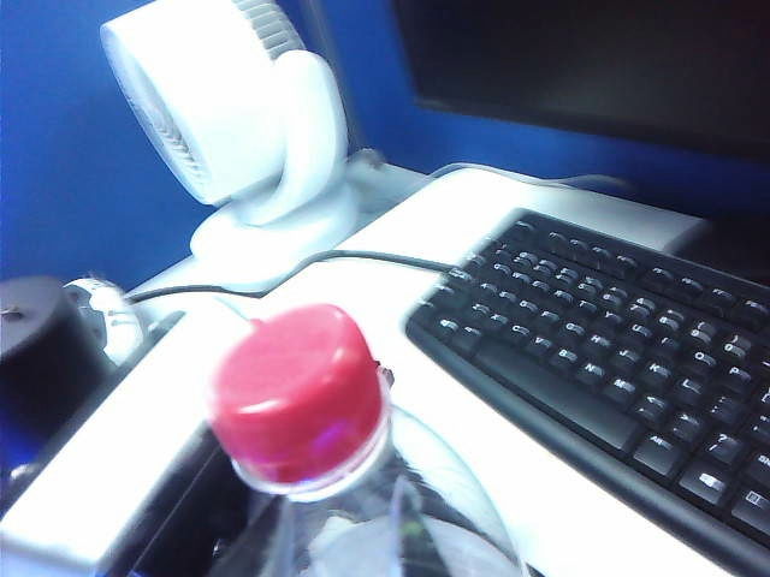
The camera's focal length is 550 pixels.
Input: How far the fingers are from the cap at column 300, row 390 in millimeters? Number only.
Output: 22
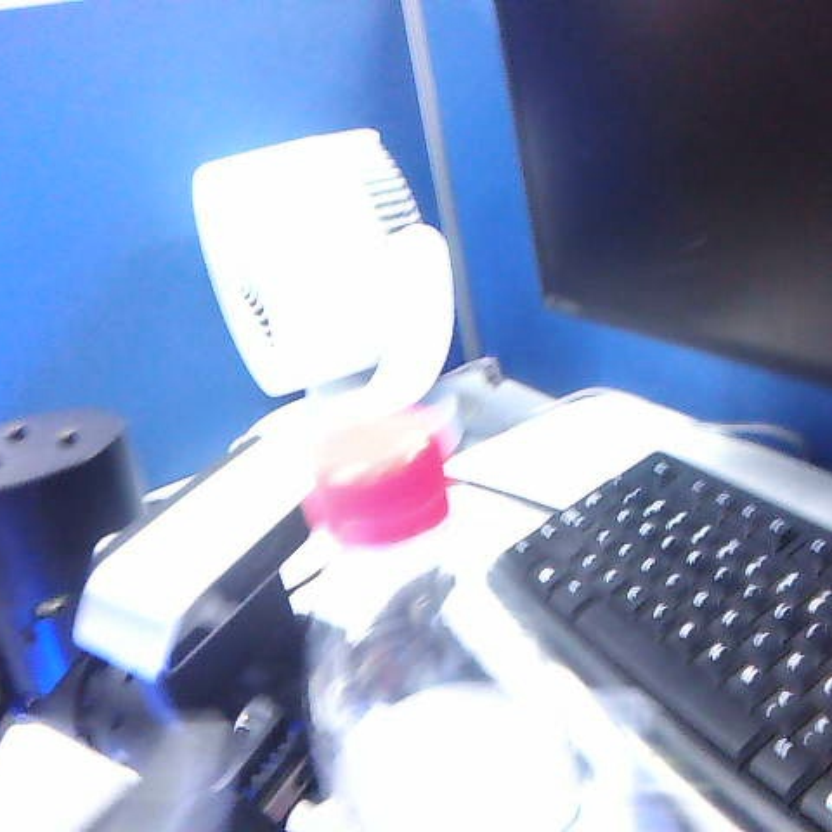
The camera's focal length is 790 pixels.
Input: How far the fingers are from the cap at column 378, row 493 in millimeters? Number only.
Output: 73
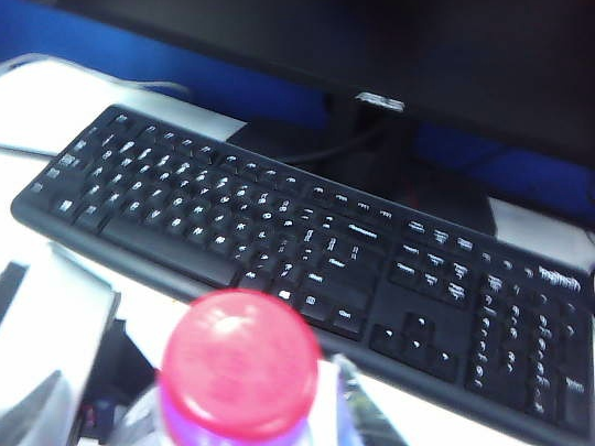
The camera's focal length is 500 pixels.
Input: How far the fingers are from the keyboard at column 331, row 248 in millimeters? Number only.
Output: 305
